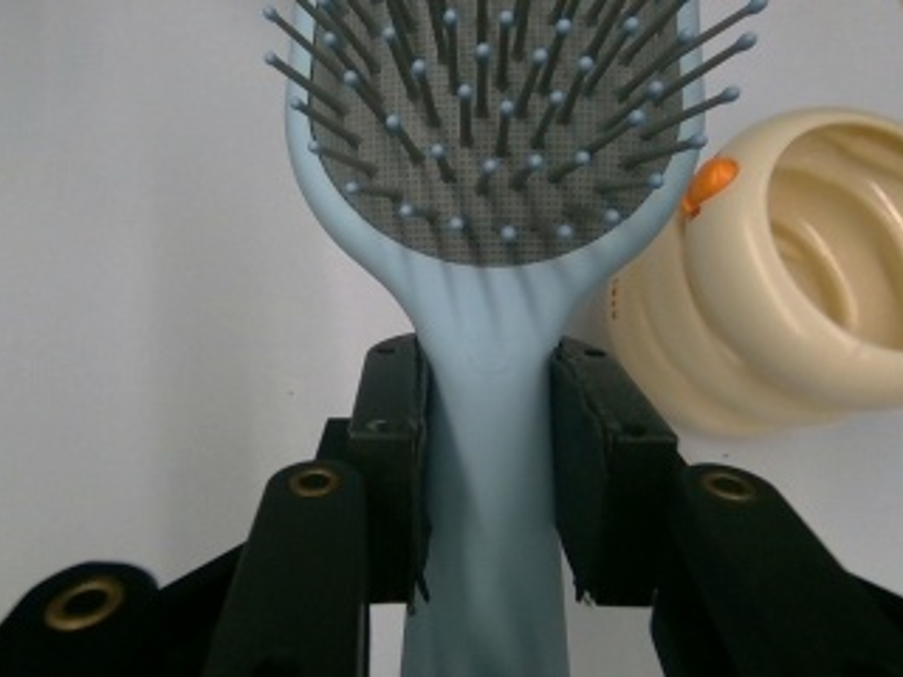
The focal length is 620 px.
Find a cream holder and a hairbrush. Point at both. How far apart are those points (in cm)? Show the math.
Cream holder: pixel (856, 294), depth ~ 23.6 cm
Hairbrush: pixel (495, 139), depth ~ 8.6 cm
Difference in the image plane ~ 15.9 cm
Depth difference = 23.6 - 8.6 = 15.0 cm
Total distance = sqrt(difference in the image plane**2 + depth difference**2) = sqrt(15.9**2 + 15.0**2) = 21.9 cm
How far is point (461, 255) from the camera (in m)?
0.09
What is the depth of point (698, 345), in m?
0.21
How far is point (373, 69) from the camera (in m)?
0.09
